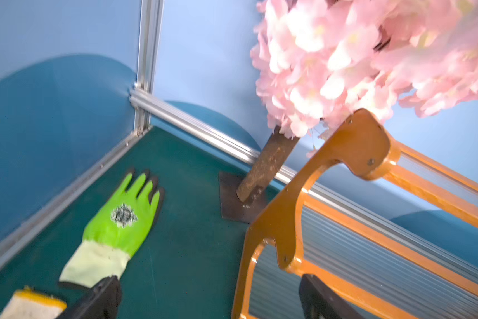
The along-axis distance from the fingertips to the dark base plate at 237,211 works out to 27.8 cm.
Projected onto the approach axis, the distance from the fingertips to the green glove at 116,232 comes to 16.7 cm.
To line the gripper up with the dark base plate at 237,211, it needs to move 6.0 cm right.
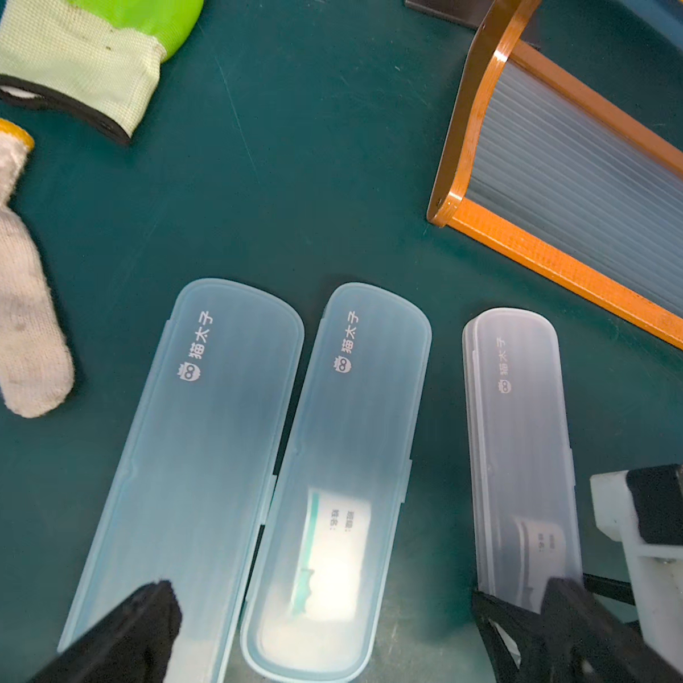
The along-axis distance from the fingertips to the green glove at 77,55 works out to 20.5 cm.
To line the gripper up with the green glove at 77,55, it needs to move 16.1 cm left.
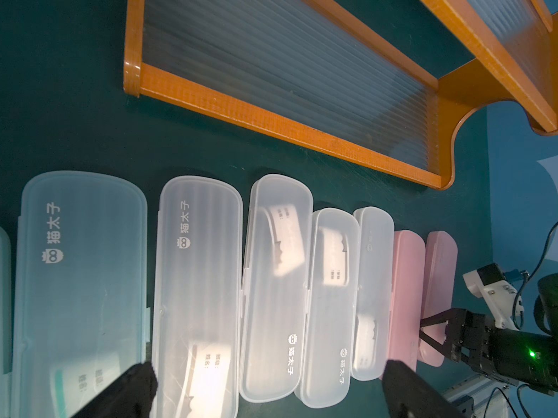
The along-axis distance from the fingertips to the case at 280,211 works out to 16.8 cm.
To line the gripper up with the case at 280,211, it needs to move 1.0 cm right.
